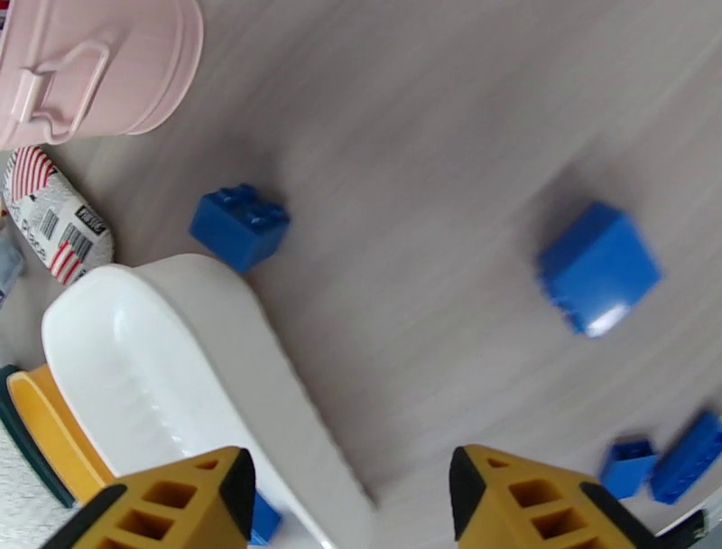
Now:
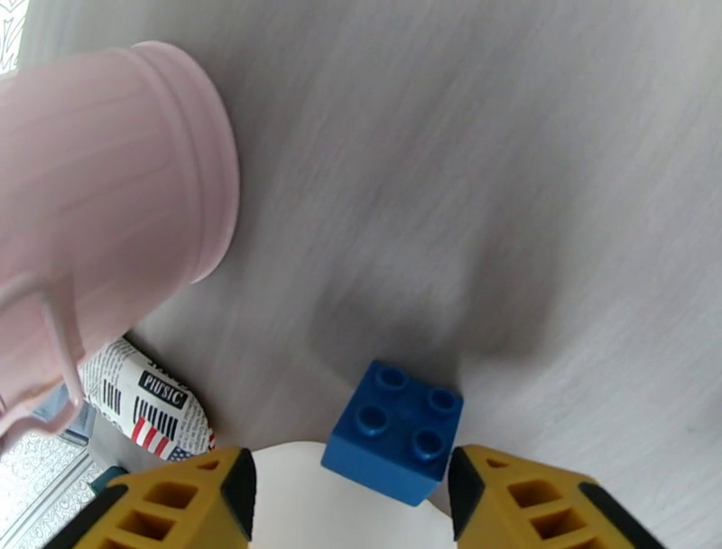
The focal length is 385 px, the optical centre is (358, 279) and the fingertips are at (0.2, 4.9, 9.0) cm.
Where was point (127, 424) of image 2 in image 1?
[52, 249]
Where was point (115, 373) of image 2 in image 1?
[60, 204]
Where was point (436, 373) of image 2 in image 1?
[275, 199]
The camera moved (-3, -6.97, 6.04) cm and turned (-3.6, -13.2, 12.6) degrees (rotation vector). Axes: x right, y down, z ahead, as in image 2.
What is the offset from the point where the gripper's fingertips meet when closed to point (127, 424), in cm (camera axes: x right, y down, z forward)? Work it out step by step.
In image 1: (52, 249)
Lens distortion: too large to triangulate
Estimated depth ≈ 16.0 cm
Right of the camera ≈ -12.1 cm
Down from the camera ≈ 7.6 cm
Offset = (right, down, depth) - fingertips = (-12.1, 7.6, 16.0) - (0.2, 4.9, 9.0) = (-12.3, 2.7, 7.0) cm
Between the fingers? no
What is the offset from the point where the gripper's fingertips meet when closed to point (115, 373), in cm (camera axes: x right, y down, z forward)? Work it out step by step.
In image 1: (60, 204)
Lens distortion: too large to triangulate
Estimated depth ≈ 15.7 cm
Right of the camera ≈ -12.2 cm
Down from the camera ≈ 4.7 cm
Offset = (right, down, depth) - fingertips = (-12.2, 4.7, 15.7) - (0.2, 4.9, 9.0) = (-12.4, -0.2, 6.7) cm
Between the fingers? no
